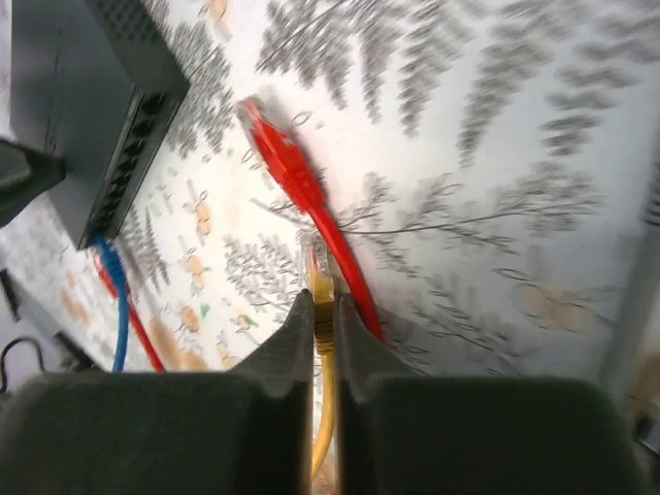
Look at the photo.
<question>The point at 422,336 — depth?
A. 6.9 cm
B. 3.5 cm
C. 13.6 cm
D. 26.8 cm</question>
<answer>C</answer>
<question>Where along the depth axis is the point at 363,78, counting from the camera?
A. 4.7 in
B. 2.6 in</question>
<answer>A</answer>
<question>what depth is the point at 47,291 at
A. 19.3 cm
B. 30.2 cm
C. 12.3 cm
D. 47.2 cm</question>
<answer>D</answer>
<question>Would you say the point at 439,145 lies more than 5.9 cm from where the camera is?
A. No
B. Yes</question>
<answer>B</answer>
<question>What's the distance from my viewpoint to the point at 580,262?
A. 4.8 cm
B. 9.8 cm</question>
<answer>B</answer>
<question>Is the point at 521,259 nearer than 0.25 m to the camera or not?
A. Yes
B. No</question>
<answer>A</answer>
